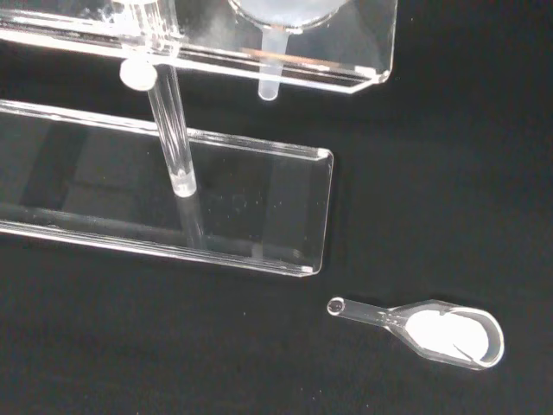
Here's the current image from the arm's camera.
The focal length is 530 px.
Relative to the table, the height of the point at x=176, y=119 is 9.1 cm.
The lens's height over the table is 32.7 cm.
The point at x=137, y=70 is 15.5 cm above the table.
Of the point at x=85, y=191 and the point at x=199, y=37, the point at x=199, y=37 is higher.
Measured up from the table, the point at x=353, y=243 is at 0.0 cm.
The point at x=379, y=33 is 18.5 cm above the table.
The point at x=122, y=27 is 18.0 cm above the table.
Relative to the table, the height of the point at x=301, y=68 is 18.1 cm.
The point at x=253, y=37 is 18.2 cm above the table.
